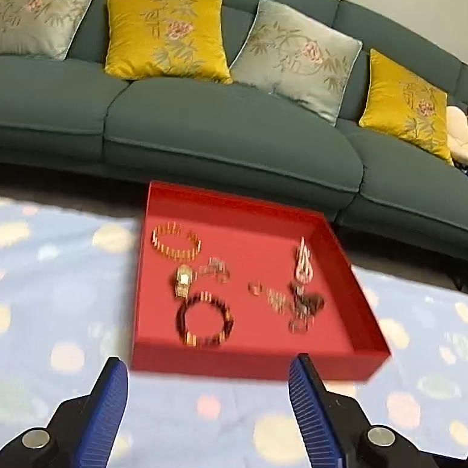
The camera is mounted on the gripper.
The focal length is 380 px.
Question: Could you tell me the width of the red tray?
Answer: 24.9 cm.

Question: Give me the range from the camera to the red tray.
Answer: 50.6 cm.

